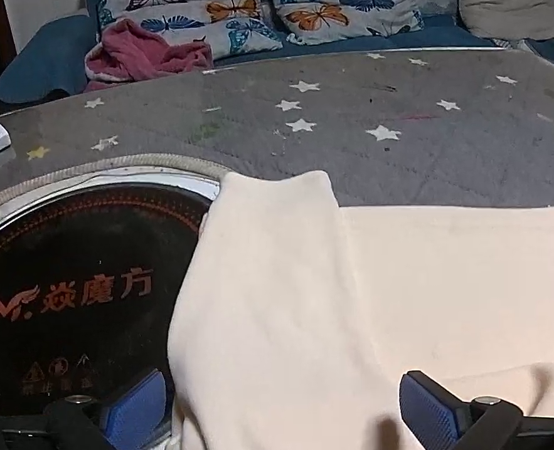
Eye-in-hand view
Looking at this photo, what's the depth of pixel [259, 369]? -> The estimated depth of pixel [259, 369] from the camera is 189 mm.
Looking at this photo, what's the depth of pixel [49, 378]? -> The estimated depth of pixel [49, 378] from the camera is 217 mm.
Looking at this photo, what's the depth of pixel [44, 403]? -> The estimated depth of pixel [44, 403] from the camera is 205 mm.
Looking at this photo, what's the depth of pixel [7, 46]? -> The estimated depth of pixel [7, 46] from the camera is 1658 mm.
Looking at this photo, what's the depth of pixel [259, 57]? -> The estimated depth of pixel [259, 57] from the camera is 1494 mm.
